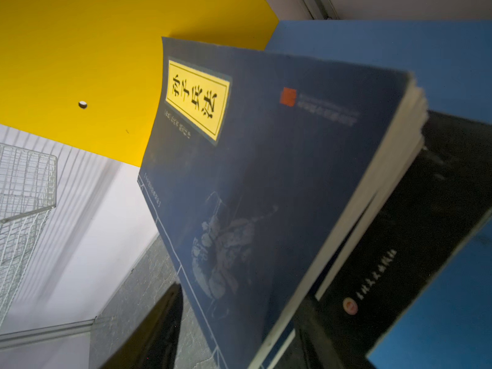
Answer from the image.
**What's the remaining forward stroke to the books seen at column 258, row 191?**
21 mm forward.

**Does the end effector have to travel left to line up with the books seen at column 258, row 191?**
no

